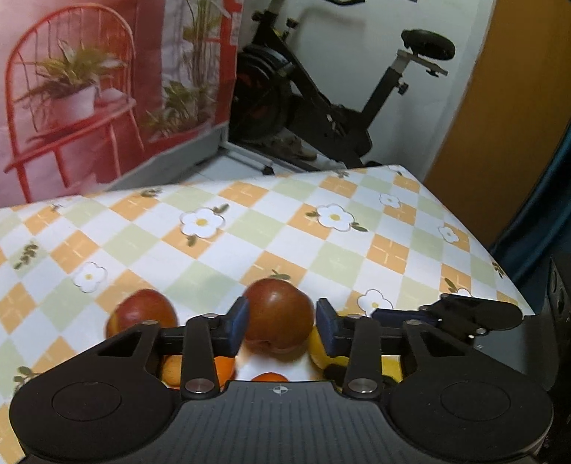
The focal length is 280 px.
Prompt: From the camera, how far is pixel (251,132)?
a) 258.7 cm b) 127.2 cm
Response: b)

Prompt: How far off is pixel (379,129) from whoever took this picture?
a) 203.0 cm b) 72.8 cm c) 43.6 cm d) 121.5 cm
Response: d)

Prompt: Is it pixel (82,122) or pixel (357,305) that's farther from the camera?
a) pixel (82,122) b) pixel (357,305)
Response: a)

